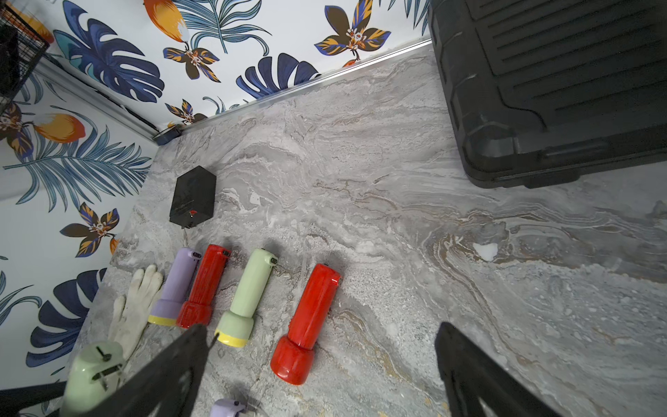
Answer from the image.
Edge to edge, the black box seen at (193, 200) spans 81mm.
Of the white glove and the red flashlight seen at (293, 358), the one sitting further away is the white glove.
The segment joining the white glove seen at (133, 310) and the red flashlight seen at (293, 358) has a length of 417mm.
